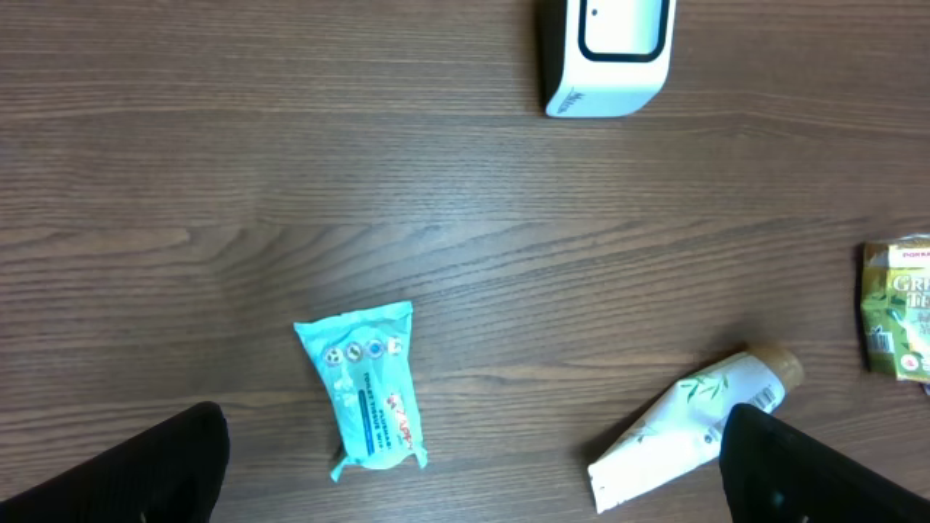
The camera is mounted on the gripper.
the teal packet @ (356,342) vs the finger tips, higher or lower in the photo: higher
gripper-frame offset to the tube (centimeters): 16.9 right, 23.5 down, 21.5 forward
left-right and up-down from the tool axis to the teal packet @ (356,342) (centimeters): 8.2 left, 13.4 down
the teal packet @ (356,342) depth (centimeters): 35.0
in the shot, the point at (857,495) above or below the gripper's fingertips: below
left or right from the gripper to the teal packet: left
